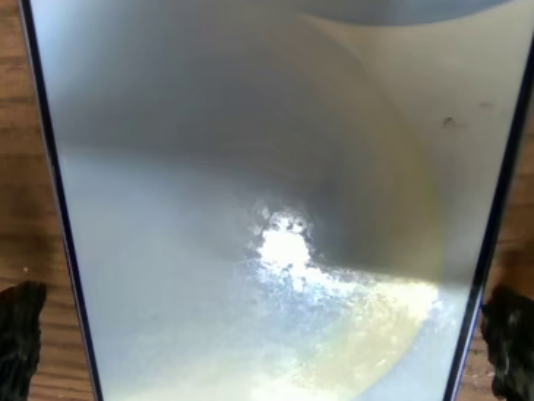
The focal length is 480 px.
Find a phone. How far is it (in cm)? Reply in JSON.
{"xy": [286, 31], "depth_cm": 7.5}
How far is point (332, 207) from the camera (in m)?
0.087
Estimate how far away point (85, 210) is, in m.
0.092
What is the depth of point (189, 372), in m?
0.108
